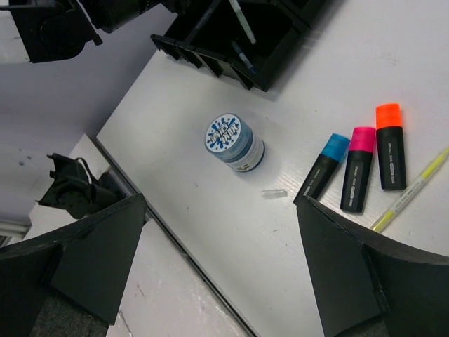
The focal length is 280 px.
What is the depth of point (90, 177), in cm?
57.2
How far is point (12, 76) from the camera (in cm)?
58.7
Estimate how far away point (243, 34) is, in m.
0.539
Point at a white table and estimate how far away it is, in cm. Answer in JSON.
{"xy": [210, 232], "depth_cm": 41.5}
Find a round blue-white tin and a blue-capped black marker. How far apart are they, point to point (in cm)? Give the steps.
Round blue-white tin: pixel (233, 142), depth ≈ 36.3 cm
Blue-capped black marker: pixel (325, 166), depth ≈ 34.2 cm
Difference across the image ≈ 11.7 cm
Depth difference = 36.3 − 34.2 = 2.1 cm
Total distance = √(difference across the image² + depth difference²) = √(11.7² + 2.1²) = 11.9 cm
